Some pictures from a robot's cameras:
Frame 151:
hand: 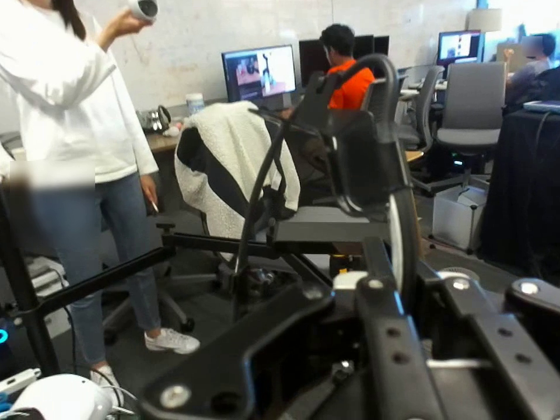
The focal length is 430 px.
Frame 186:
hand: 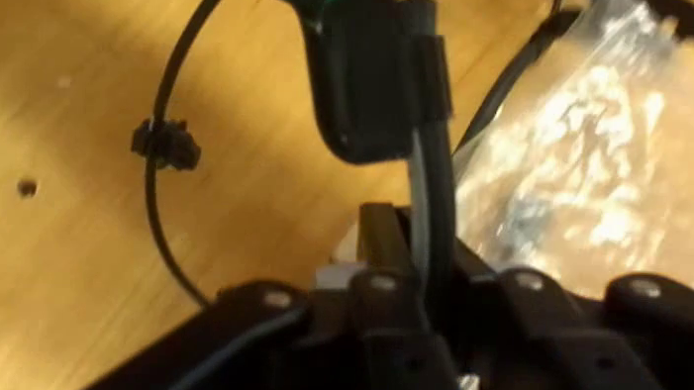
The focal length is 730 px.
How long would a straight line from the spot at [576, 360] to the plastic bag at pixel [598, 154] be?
29 centimeters.

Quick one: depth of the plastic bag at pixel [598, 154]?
38 centimeters.

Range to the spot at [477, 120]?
37 centimeters.

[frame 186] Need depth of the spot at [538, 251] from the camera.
36 centimeters.

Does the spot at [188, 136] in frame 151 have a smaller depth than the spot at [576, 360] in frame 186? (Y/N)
N.

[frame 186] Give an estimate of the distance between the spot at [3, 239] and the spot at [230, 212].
10 centimeters.

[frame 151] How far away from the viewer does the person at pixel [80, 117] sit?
128 centimeters.

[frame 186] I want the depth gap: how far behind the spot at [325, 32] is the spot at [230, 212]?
19 centimeters.

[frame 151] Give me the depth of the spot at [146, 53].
229 centimeters.

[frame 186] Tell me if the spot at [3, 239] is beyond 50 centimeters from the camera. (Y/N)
N.

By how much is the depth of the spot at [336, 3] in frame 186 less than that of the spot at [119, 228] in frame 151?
141 centimeters.

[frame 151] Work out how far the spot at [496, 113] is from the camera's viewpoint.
264 centimeters.

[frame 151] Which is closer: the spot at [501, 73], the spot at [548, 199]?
The spot at [548, 199].

